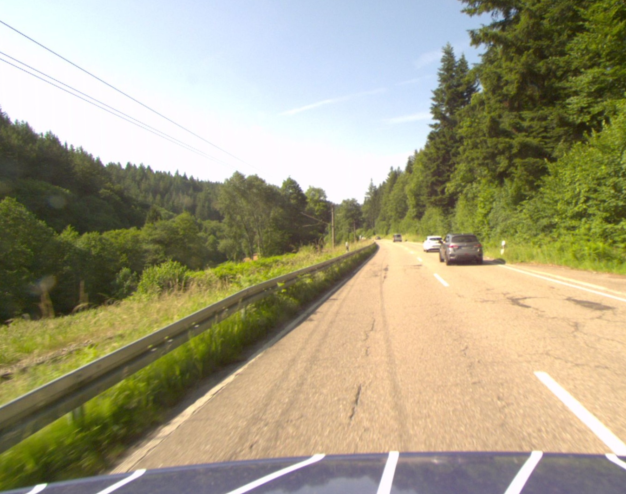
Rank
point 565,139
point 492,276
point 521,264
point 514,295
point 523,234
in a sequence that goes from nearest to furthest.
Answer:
point 514,295 → point 492,276 → point 521,264 → point 565,139 → point 523,234

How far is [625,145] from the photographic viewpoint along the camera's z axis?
1474cm

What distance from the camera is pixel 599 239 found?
1677cm

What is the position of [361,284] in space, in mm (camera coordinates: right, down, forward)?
(1863, 1340, 14955)

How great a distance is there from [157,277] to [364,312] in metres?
31.6

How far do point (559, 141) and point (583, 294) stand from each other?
58.0 feet

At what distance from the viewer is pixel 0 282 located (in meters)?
71.6

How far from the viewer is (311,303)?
1095cm

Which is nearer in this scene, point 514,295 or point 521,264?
point 514,295

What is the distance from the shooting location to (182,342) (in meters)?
5.76

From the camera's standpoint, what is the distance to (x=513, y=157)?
80.8 feet

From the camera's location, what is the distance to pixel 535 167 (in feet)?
76.2

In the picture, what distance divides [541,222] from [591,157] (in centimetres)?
538

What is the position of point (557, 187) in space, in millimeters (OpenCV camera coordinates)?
(12816, -3134, 20010)

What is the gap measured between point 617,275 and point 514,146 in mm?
13658

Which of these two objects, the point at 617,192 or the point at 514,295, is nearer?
the point at 514,295

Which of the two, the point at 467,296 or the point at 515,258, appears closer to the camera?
the point at 467,296

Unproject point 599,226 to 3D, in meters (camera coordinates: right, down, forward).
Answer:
(12.03, -0.85, 15.71)

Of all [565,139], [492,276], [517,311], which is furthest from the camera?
[565,139]

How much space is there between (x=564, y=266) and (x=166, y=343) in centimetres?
1604

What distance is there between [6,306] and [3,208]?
18680 millimetres

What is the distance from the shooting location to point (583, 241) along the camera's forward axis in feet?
55.8

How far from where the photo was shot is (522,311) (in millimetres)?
8219
